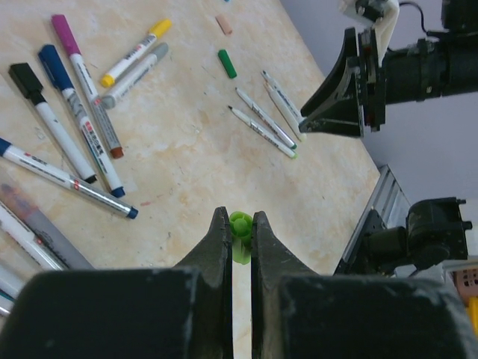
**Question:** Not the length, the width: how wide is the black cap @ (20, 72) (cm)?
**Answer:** 1.5

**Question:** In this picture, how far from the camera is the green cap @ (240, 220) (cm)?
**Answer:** 12.6

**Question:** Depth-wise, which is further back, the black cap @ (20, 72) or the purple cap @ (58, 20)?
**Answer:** purple cap

